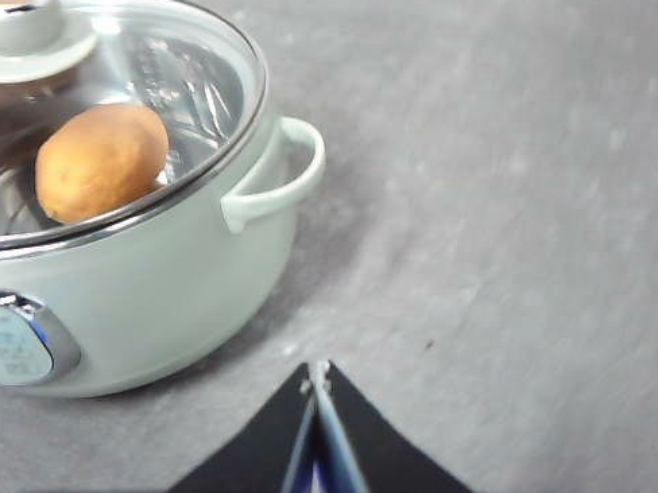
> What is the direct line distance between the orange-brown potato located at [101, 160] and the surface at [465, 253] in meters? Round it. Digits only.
0.24
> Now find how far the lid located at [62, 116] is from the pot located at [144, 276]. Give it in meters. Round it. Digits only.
0.18
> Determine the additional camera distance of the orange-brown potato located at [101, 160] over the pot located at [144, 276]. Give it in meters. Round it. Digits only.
0.07
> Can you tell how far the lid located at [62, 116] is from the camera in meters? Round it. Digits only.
0.41
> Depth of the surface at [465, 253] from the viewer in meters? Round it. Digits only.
0.42
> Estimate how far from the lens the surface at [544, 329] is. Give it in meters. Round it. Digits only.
0.38
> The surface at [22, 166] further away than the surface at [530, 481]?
Yes.
